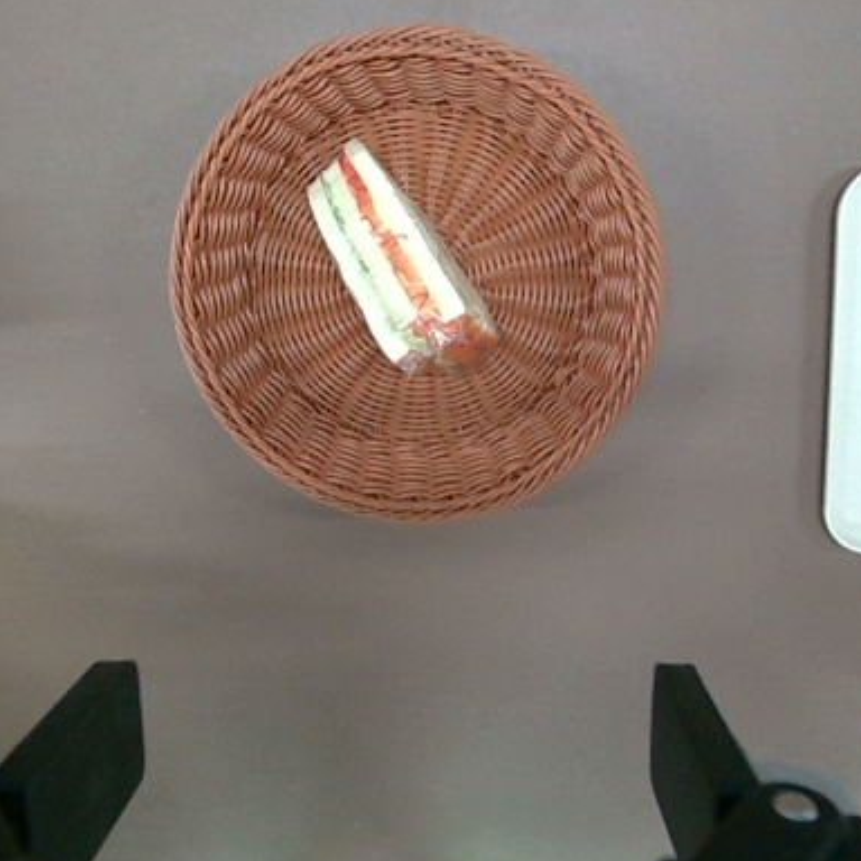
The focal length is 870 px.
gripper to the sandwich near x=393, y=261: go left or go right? left
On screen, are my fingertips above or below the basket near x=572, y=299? In the image, the fingertips are below the basket near x=572, y=299.
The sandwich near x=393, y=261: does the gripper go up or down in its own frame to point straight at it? It's up.
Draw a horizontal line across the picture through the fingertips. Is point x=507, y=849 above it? No.
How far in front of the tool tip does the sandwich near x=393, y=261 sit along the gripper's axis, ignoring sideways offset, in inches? The sandwich near x=393, y=261: 12.7 in.
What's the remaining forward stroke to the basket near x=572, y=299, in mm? 413 mm in the pointing direction.
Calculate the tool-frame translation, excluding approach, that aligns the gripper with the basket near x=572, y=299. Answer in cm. You'd move 8.2 cm right and 4.8 cm up.
